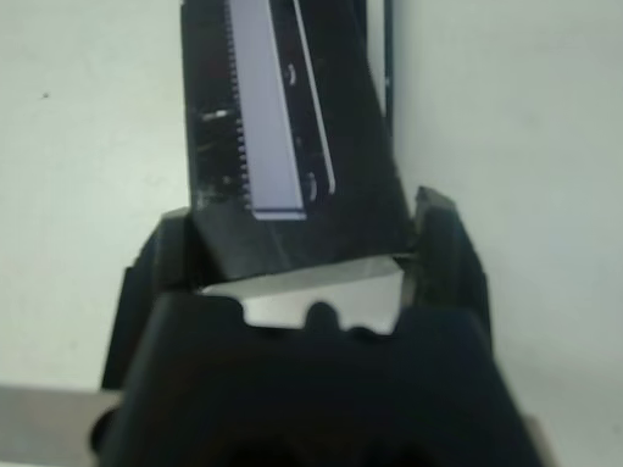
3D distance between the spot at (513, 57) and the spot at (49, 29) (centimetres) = 23
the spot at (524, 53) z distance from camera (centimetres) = 15
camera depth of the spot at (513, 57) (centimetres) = 15
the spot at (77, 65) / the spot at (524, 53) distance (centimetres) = 21
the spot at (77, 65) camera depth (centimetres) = 18
